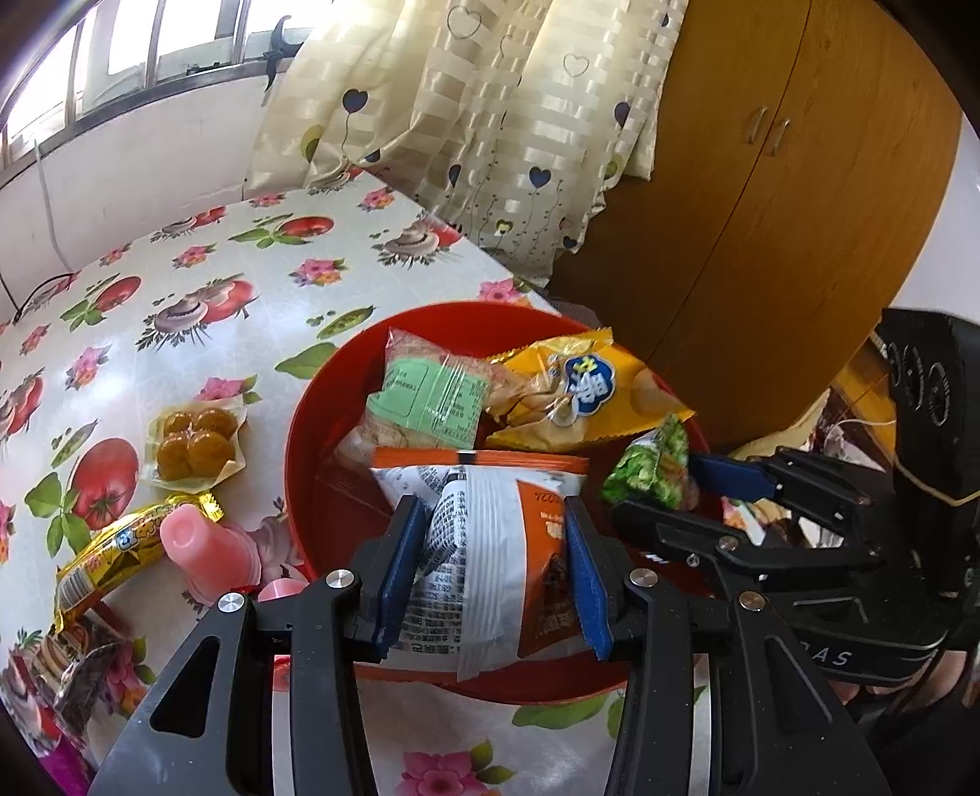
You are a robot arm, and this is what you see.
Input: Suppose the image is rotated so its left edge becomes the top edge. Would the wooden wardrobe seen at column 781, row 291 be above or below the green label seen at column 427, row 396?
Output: below
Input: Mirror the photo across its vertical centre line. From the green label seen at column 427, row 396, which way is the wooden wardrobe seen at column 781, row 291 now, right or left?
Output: left
